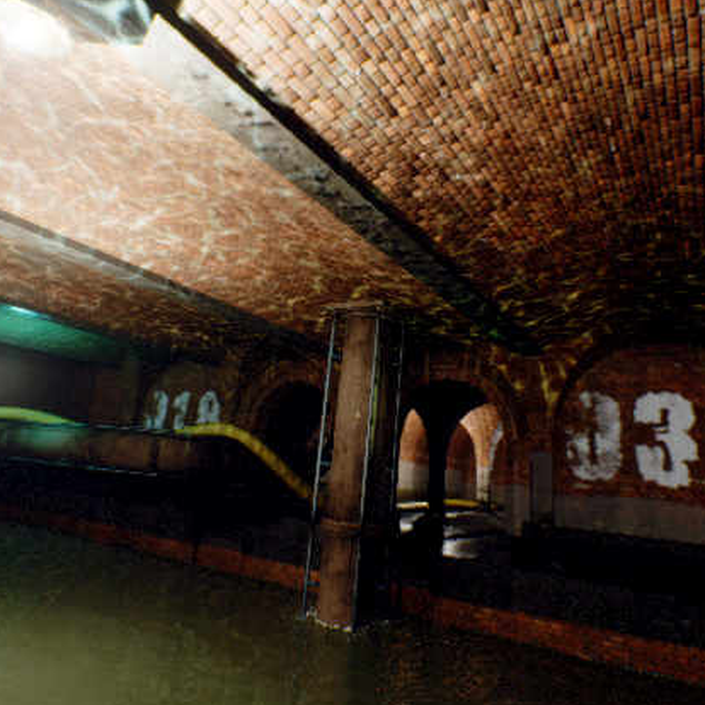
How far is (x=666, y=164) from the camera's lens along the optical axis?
5.42 m

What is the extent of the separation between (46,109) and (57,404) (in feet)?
66.7

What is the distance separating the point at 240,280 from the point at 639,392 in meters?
8.88

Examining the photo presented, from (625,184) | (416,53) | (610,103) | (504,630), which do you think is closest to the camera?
(416,53)

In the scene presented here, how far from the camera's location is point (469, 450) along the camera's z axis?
3429 centimetres

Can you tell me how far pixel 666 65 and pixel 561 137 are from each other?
1168 mm

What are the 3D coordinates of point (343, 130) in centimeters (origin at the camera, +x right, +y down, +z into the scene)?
(-9, -211, 498)

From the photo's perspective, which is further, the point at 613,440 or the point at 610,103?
the point at 613,440

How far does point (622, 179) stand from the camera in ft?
19.1

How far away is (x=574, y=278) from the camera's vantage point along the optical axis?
8.64 metres

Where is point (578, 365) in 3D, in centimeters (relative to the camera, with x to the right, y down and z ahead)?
(506, 24, 1219)

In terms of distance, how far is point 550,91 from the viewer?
456 cm

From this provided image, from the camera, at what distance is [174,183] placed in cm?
688

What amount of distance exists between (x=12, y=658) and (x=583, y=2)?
68.6 ft

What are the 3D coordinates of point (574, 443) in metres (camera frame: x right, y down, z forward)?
(5.05, 2.01, 12.50)

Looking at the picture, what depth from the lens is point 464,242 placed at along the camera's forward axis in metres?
7.25

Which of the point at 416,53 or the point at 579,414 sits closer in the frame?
the point at 416,53

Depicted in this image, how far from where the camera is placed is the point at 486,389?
13.9m

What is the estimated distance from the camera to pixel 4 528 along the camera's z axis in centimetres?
1940

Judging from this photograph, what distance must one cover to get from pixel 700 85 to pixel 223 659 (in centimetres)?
1473

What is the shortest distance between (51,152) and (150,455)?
31.9ft

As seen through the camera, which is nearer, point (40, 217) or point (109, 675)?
point (40, 217)

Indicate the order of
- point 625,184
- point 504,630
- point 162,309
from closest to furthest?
point 625,184 → point 504,630 → point 162,309
